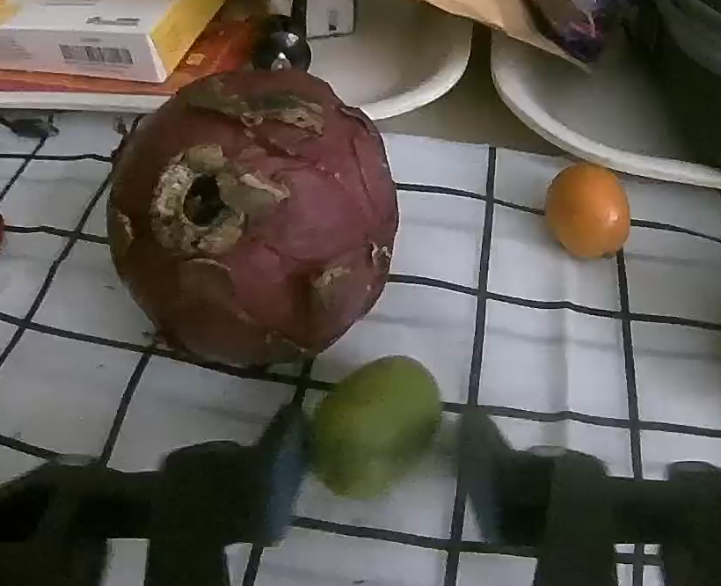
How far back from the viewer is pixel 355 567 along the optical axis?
146mm

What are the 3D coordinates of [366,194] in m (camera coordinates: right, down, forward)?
(0.001, -0.022, 0.148)

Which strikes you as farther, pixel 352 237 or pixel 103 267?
pixel 103 267

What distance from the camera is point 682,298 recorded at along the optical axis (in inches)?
7.60

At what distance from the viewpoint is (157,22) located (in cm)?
24.5

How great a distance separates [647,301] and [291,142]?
123mm

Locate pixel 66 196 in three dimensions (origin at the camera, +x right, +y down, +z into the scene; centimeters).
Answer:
(-11.0, -3.5, 22.7)

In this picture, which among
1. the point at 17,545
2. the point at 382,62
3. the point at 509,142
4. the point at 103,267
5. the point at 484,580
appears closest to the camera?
the point at 17,545

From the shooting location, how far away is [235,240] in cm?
13.6

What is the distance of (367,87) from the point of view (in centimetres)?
25.7

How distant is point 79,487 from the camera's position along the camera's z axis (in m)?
0.082

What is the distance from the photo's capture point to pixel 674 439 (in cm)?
16.2

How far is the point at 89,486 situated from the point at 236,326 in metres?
0.067

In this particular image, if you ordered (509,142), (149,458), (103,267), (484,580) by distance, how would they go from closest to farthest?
(484,580)
(149,458)
(103,267)
(509,142)

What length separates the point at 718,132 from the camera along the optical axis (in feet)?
0.642

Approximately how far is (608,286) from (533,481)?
0.393ft

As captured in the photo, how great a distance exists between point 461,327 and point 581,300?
0.040m

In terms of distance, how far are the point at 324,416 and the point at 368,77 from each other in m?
0.159

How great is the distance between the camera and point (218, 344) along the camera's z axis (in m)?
0.152

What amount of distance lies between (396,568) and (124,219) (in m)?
0.102

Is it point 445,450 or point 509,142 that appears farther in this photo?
point 509,142

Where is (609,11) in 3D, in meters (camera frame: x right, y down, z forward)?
(0.098, -0.111, 0.231)

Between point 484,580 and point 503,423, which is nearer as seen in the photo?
point 484,580
